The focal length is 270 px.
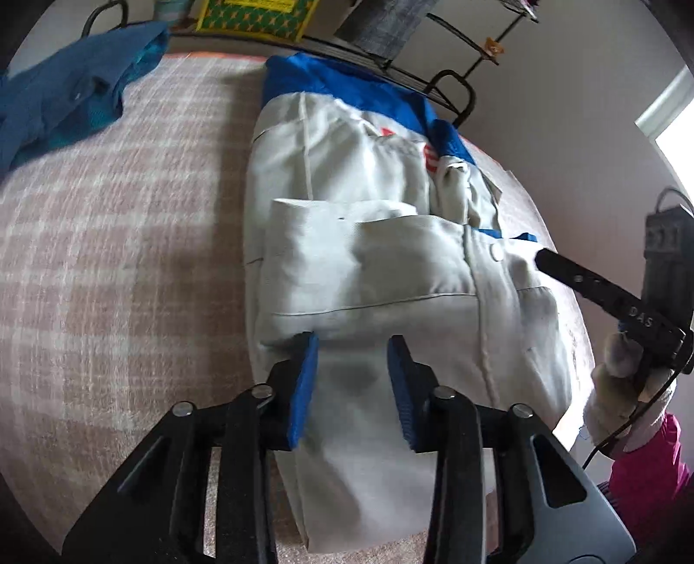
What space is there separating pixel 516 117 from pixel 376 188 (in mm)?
1305

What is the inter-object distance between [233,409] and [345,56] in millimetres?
1047

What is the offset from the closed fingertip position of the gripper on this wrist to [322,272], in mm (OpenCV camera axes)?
(-12, -36, 8)

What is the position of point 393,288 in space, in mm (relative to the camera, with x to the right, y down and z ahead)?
(27, 7, 149)

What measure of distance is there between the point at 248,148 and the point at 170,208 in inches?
3.31

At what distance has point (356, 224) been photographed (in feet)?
0.520

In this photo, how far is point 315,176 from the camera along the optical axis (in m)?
0.175

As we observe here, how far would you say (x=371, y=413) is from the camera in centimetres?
12.6

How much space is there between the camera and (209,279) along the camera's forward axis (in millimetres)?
134

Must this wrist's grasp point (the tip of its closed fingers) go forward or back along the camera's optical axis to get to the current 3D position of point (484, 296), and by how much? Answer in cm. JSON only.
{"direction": "forward", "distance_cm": 2.9}

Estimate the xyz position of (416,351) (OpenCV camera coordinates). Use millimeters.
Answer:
(39, 43, 143)

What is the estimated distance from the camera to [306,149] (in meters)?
0.180

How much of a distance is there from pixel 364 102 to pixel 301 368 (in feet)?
1.126

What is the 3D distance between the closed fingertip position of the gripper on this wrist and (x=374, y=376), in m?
0.024

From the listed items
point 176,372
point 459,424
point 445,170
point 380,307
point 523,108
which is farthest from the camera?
point 523,108

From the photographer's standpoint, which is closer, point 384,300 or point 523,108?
point 384,300

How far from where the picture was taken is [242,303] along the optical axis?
138mm

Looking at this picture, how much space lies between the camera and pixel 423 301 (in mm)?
148

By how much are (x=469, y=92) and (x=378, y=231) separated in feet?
3.641

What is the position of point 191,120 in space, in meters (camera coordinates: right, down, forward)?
(-0.134, -0.134, 0.174)

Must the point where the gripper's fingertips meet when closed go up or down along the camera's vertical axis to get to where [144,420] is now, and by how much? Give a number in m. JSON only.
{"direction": "down", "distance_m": 0.036}

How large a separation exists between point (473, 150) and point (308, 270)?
486 mm

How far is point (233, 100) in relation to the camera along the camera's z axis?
21.0 cm

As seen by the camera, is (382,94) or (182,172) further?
(382,94)

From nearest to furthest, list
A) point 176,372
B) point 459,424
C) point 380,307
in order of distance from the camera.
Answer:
point 459,424 → point 176,372 → point 380,307

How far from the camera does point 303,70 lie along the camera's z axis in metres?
0.221

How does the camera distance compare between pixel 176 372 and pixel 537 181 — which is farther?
pixel 537 181
